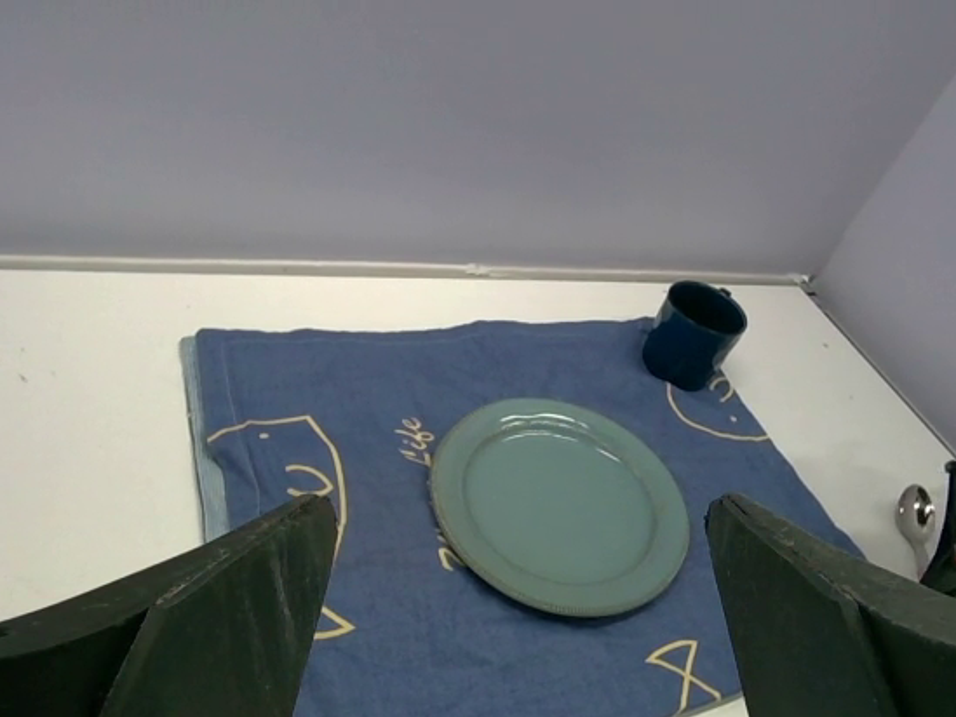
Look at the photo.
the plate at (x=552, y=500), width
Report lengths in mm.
216 millimetres.
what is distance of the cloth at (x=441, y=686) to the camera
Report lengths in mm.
433 millimetres.
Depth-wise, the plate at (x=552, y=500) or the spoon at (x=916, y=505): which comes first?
The plate.
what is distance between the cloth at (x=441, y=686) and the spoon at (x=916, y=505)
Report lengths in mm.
507 millimetres.
